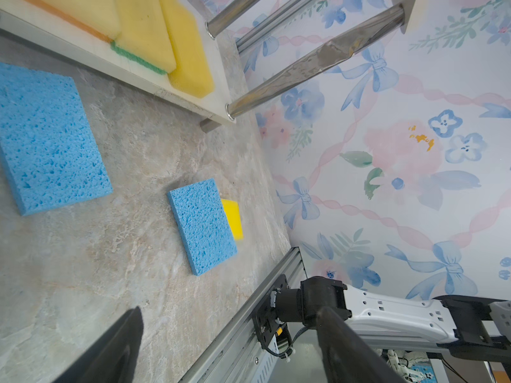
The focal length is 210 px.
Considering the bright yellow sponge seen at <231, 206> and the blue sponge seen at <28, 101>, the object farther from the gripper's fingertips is the bright yellow sponge.
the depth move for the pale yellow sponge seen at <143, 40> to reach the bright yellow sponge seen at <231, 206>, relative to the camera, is farther
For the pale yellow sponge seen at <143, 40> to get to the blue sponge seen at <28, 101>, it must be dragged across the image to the left.
